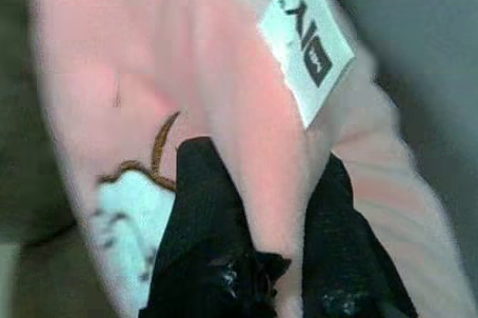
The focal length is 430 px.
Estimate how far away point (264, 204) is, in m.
0.063
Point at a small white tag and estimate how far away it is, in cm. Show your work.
Location: (300, 30)
Endpoints: (274, 56), (338, 27)
Size in the image = √((338 - 274)² + (56 - 27)²) = 70 px
Real size ≈ 1.0 cm
Distance from the camera = focal length · real size / size in the image = 430 · 1.0 / 70 = 6.1 cm
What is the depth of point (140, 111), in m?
0.139
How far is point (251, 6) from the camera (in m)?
0.073
